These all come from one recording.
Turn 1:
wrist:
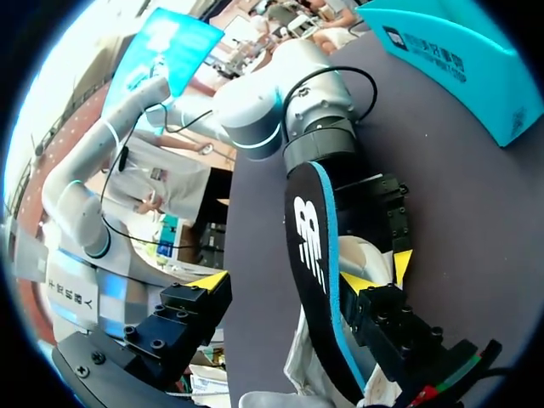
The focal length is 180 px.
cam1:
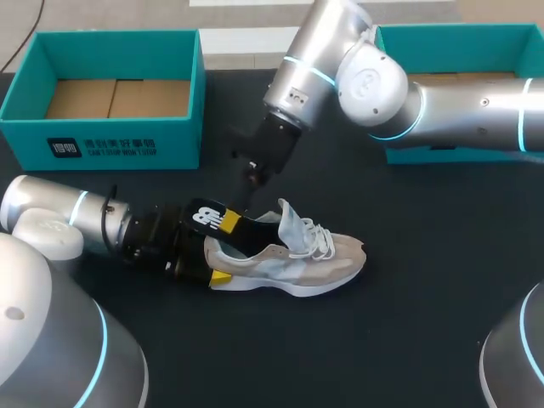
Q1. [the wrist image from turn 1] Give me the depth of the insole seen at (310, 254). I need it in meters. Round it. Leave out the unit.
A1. 0.10

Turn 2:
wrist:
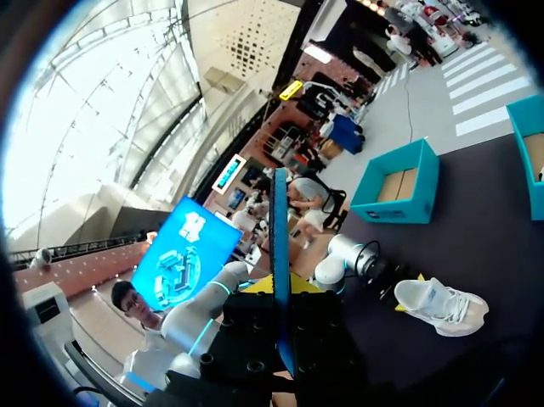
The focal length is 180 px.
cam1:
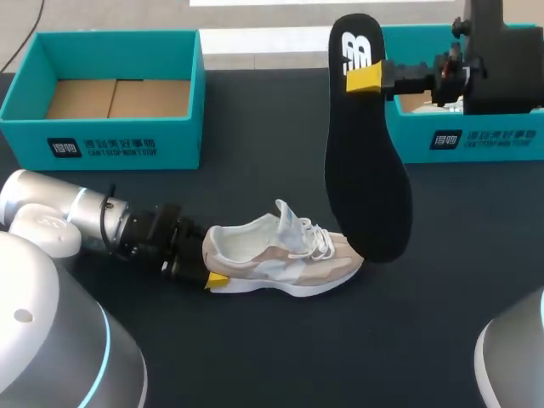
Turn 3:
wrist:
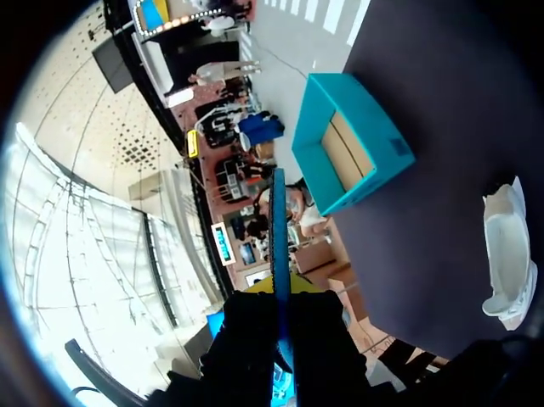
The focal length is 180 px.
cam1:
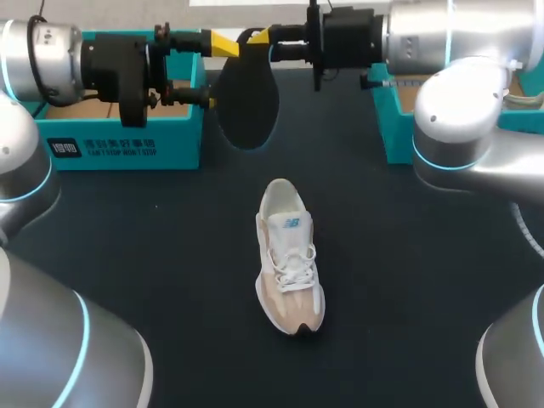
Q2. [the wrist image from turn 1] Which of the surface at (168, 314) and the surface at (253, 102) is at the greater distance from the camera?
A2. surface at (253, 102)

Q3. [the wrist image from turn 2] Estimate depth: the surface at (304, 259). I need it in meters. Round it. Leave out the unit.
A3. 2.86

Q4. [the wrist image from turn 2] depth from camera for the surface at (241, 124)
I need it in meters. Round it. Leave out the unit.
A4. 6.67

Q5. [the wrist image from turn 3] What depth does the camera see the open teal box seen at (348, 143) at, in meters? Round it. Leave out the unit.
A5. 0.53

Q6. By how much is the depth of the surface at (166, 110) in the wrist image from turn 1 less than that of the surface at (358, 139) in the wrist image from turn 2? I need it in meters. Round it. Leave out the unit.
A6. 2.98

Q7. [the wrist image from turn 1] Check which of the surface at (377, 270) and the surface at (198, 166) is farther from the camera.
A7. surface at (198, 166)

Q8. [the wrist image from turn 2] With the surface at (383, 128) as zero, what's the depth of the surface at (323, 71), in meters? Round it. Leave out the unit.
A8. 2.09

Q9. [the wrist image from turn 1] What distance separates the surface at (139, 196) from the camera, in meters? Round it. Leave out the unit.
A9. 0.76

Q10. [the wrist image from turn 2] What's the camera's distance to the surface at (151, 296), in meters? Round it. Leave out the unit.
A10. 1.04

